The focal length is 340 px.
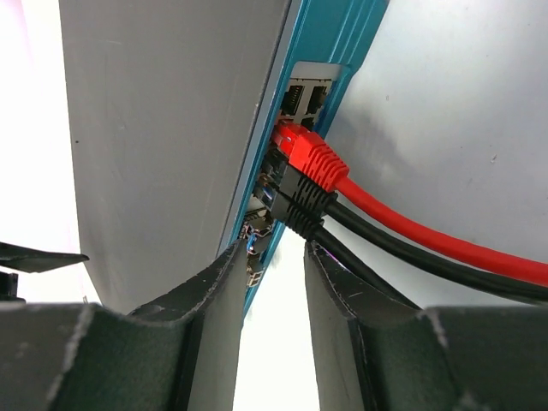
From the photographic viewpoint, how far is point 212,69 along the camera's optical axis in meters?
0.139

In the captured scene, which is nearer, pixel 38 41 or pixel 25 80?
pixel 38 41

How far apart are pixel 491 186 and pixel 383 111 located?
0.047 meters

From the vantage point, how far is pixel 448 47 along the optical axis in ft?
0.356

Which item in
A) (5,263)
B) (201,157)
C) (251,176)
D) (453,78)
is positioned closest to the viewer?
(453,78)

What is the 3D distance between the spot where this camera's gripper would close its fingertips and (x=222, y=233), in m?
0.028

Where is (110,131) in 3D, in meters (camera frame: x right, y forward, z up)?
(-0.133, 0.264, 0.060)

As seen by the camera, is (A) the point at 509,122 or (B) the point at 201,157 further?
(B) the point at 201,157

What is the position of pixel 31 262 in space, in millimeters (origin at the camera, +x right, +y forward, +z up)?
(-281, 377, -63)

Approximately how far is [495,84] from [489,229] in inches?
1.82

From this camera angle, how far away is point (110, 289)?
0.391m

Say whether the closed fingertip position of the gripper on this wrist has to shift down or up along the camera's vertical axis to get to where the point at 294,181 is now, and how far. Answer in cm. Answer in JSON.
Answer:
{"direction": "up", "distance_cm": 2.7}

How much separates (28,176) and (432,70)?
887 millimetres

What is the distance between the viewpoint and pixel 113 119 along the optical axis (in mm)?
252

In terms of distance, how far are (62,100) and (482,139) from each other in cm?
67.1

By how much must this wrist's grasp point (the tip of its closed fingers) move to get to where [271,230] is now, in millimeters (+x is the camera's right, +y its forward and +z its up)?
(-2, 25, 5)

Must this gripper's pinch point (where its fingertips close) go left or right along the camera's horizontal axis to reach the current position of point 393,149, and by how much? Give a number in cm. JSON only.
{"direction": "right", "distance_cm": 4.6}

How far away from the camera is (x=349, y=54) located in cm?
12.4

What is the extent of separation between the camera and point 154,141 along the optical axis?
20.1cm

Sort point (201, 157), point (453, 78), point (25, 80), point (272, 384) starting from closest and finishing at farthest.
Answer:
point (453, 78), point (201, 157), point (272, 384), point (25, 80)

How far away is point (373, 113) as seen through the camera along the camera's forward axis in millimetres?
134

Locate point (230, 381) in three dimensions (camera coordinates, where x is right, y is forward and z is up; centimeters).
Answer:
(-1.4, 9.7, -5.1)

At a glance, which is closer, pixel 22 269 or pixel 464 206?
pixel 464 206

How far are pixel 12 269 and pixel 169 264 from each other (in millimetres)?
300

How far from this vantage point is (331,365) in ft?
0.244

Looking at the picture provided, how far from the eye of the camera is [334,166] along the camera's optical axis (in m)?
0.117

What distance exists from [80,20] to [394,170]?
0.885 feet
